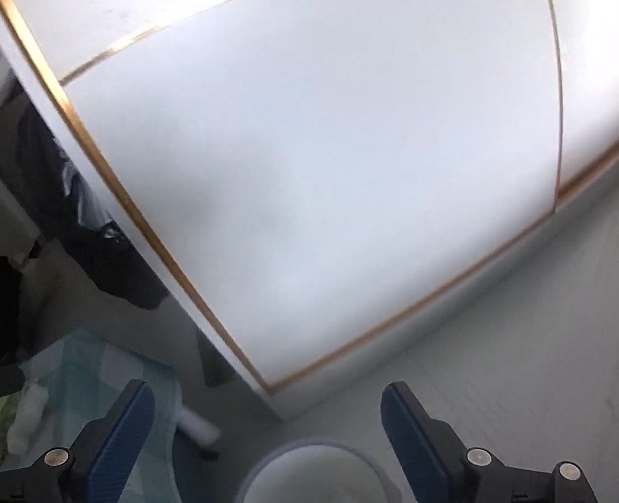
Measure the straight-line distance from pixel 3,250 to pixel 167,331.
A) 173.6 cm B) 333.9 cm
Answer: A)
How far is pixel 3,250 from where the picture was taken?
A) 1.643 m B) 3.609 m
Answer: A)
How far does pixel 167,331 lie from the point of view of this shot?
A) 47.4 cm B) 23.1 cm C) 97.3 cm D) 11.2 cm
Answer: C)
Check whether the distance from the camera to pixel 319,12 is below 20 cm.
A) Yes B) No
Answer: B)
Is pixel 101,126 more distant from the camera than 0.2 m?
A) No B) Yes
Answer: B)
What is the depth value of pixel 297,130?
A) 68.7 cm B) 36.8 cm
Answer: B)
